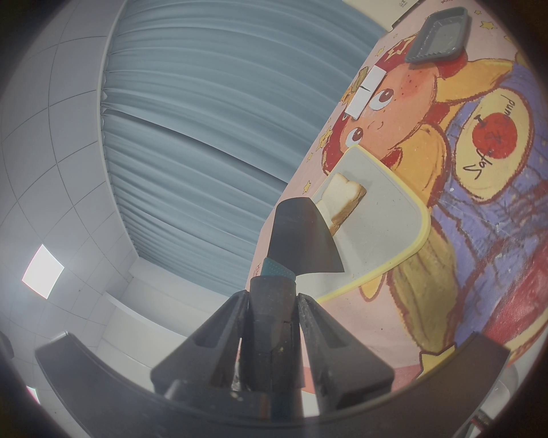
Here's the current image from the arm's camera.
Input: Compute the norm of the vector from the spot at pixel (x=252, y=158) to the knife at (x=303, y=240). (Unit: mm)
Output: 1025mm.
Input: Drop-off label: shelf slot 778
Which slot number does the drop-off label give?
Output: Slot 778
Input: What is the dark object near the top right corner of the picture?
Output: It is a shallow grey tray with rounded corners.
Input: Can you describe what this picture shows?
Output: A fisheye view shows a gripper with a dark blade-like tool over a table with a colourful cartoon cover, a pale board with bread on it, a grey tray, and blue curtains behind.
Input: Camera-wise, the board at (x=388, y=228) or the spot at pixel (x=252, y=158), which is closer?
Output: The board at (x=388, y=228).
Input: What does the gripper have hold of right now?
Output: A dark knife-like tool
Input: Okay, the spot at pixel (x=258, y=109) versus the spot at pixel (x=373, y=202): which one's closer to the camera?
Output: The spot at pixel (x=373, y=202).
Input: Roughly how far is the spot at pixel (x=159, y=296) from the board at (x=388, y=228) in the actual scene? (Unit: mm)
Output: 3728mm.
